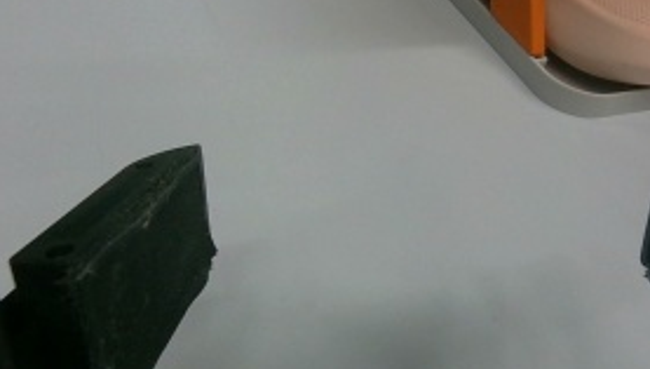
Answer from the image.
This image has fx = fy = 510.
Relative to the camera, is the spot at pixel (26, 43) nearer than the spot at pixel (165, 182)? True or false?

False.

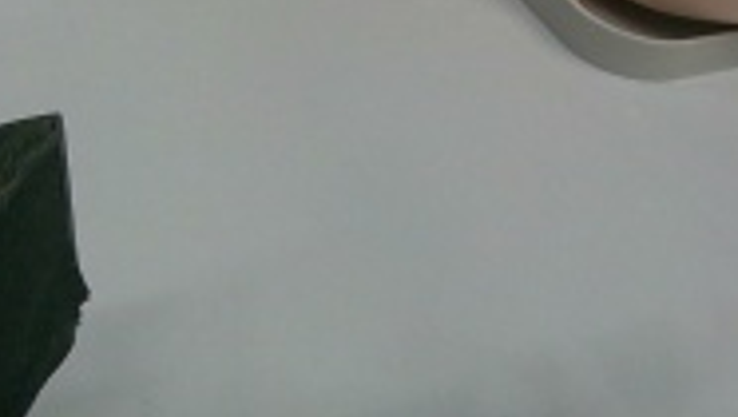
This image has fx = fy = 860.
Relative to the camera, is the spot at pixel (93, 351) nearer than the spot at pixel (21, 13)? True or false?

True.

